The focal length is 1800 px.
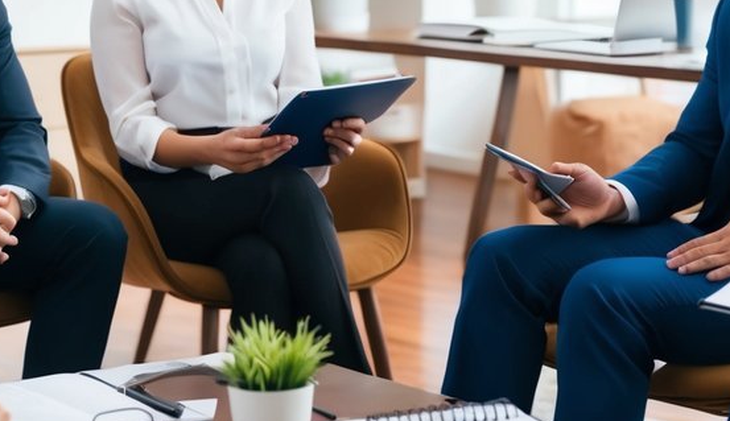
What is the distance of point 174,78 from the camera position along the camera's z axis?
3.56 m

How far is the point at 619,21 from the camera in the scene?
456 centimetres

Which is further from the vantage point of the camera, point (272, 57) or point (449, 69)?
point (449, 69)

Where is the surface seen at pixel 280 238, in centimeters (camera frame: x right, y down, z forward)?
(-16, 5, 342)

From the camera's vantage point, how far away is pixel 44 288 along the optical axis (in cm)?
324

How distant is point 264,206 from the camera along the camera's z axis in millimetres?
3451

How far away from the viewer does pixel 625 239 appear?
2.91m

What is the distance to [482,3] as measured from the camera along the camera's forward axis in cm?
696

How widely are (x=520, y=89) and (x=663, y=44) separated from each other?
247cm

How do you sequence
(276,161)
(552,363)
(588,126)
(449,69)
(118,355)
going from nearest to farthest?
(552,363), (276,161), (118,355), (588,126), (449,69)

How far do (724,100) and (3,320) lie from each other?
1312 mm

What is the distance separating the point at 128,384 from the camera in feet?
7.29

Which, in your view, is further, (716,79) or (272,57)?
(272,57)

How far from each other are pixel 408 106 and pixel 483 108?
23.3 inches

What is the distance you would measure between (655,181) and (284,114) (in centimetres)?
71

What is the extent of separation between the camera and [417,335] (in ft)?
16.1

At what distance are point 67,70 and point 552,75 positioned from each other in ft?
12.7

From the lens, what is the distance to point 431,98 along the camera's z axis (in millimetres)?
7616

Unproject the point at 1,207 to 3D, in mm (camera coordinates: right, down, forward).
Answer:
(-610, -5, 3097)

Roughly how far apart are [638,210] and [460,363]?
0.40 metres

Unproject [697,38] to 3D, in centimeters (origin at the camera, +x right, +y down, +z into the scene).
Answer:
(85, -44, 455)

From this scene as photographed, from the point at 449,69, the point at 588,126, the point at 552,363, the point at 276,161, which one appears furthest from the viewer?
the point at 449,69

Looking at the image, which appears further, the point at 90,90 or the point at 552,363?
the point at 90,90
